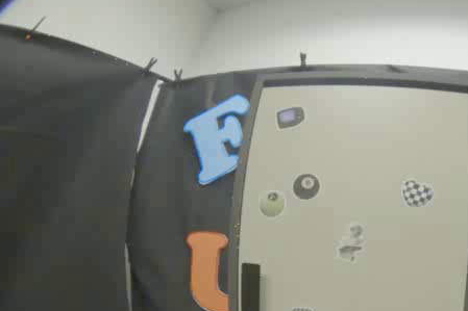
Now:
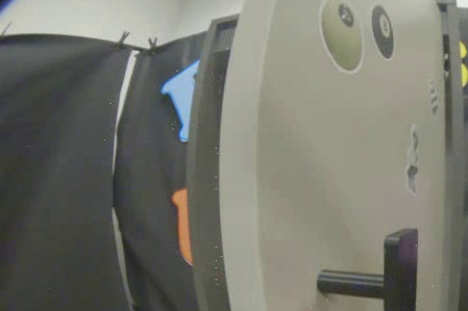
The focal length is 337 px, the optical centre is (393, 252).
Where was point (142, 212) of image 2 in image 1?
[153, 249]
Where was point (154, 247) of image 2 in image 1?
[156, 277]
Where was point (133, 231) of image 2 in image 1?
[138, 261]
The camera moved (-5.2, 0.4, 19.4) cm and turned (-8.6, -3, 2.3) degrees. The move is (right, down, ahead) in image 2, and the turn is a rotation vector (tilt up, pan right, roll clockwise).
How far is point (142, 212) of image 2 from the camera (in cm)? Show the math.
Same point in image 1: (153, 249)
Lens distortion: too large to triangulate
Depth by eye ≈ 93.6 cm
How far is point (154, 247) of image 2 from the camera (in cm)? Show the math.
Same point in image 1: (156, 277)
Lens distortion: too large to triangulate
Depth by eye ≈ 95.4 cm
